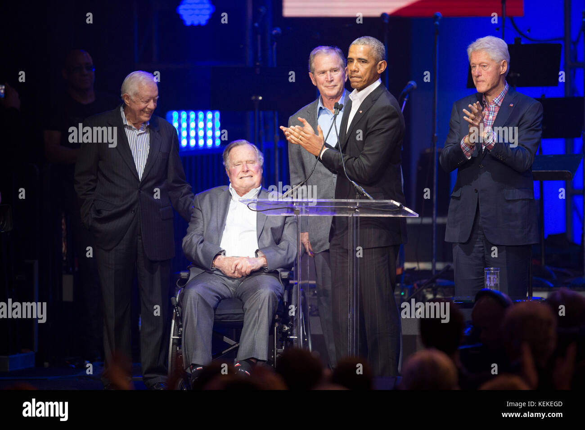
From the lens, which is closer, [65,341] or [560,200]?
[65,341]

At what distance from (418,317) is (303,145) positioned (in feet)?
8.86

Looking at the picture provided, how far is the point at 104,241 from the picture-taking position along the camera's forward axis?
8.07m

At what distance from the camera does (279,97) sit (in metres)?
9.75

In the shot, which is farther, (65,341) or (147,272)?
(65,341)

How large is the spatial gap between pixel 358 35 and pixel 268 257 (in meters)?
4.89

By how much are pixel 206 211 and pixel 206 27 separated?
4.63 meters

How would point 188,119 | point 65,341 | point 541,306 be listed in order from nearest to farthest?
point 541,306, point 65,341, point 188,119

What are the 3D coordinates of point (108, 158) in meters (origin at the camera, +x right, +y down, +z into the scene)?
(-1.02, -0.32, 8.15)

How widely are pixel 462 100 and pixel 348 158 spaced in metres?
1.12

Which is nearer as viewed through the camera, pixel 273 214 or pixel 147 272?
pixel 273 214

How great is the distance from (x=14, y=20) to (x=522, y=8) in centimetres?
477

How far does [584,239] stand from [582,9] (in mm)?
3022

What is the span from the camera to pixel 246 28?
11672mm

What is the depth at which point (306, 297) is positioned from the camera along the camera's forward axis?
6719 millimetres

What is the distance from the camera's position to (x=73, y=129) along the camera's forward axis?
8.91 metres

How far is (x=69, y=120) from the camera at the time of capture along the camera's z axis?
9.27 m

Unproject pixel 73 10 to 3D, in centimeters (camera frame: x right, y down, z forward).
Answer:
(-151, -141, 1013)

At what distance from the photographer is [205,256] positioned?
8094 mm

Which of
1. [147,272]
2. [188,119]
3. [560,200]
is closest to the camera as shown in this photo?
[147,272]

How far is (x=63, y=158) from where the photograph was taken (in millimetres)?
9273

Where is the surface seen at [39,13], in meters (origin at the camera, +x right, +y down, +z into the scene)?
(-1.68, -1.34, 9.76)

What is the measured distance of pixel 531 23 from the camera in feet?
43.6
